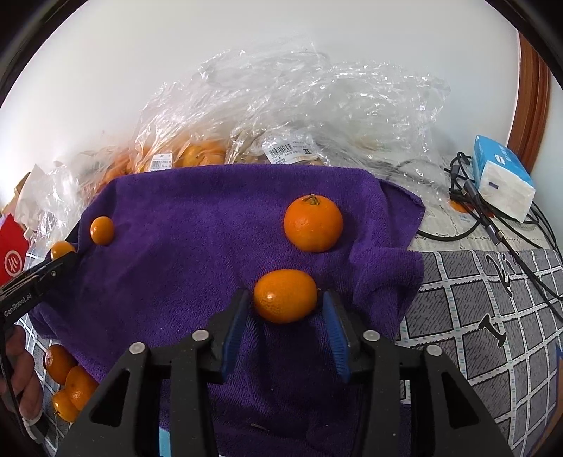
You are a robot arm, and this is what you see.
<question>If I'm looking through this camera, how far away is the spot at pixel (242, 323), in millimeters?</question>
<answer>94 millimeters</answer>
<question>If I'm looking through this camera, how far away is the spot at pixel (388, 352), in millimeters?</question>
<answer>64 millimeters</answer>
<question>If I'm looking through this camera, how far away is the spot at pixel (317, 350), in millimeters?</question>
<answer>112 millimeters</answer>
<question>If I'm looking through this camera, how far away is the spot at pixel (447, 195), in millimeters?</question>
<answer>195 millimeters</answer>
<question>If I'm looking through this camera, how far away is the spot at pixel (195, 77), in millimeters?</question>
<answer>212 millimeters</answer>
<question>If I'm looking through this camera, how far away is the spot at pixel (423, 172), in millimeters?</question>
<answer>211 millimeters</answer>
